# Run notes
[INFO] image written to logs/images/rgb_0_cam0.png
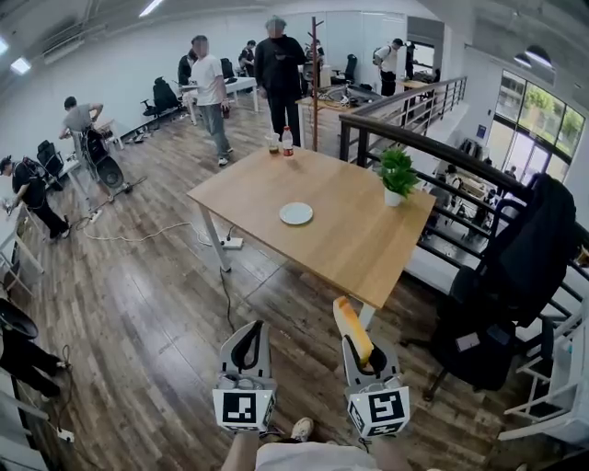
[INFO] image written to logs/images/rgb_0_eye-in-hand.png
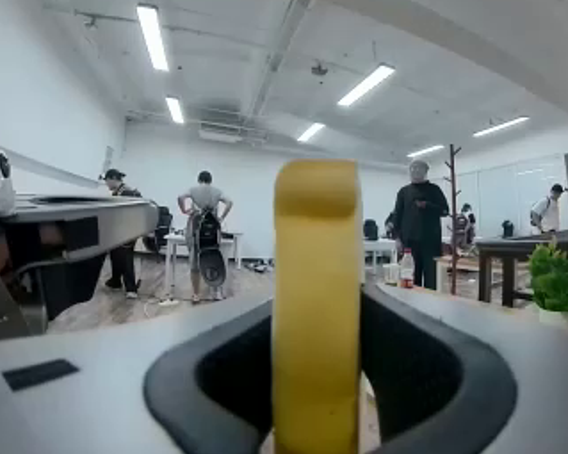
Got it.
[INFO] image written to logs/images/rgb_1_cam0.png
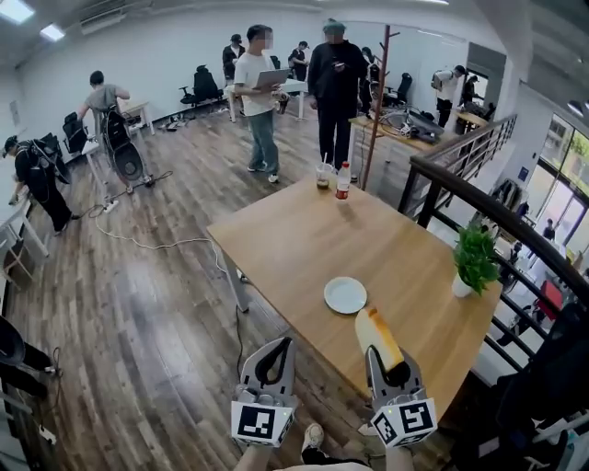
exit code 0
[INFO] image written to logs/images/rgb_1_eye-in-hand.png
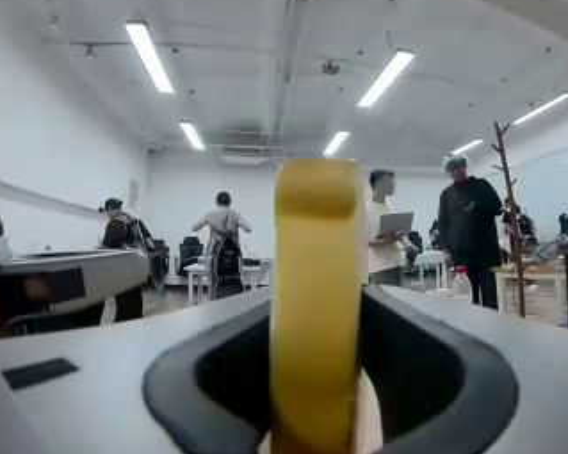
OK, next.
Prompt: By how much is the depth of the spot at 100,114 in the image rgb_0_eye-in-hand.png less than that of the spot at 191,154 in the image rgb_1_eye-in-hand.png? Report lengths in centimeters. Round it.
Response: 164 centimetres

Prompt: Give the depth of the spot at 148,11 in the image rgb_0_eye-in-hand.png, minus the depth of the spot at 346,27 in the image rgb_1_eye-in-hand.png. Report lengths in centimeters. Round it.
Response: -78 centimetres

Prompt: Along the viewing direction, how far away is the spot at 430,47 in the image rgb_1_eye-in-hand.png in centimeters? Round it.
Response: approximately 295 centimetres

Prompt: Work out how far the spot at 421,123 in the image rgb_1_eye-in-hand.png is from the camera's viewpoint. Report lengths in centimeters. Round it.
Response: approximately 546 centimetres

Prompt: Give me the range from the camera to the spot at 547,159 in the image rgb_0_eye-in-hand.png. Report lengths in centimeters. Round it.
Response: approximately 384 centimetres

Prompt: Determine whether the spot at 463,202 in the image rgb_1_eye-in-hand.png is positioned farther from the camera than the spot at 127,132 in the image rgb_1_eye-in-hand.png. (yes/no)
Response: no

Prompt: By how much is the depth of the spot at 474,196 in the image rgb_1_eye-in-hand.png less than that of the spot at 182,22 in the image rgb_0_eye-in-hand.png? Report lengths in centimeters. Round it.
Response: 83 centimetres

